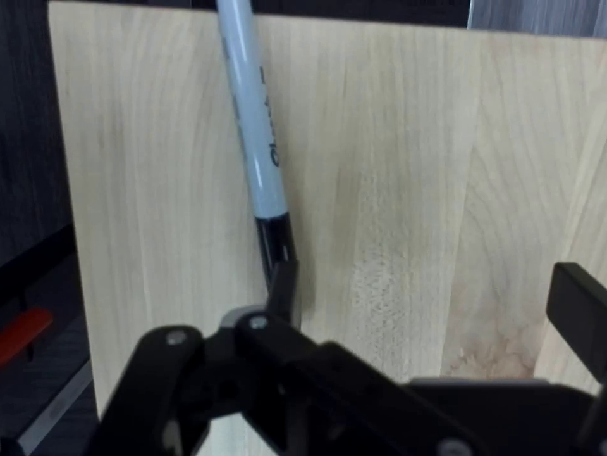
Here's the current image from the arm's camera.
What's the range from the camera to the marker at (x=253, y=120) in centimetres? About 16.4 cm
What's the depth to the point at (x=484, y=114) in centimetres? About 17.0 cm
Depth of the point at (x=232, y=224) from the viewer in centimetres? About 18.7 cm
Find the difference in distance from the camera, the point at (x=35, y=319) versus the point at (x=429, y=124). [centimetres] About 21.5 cm
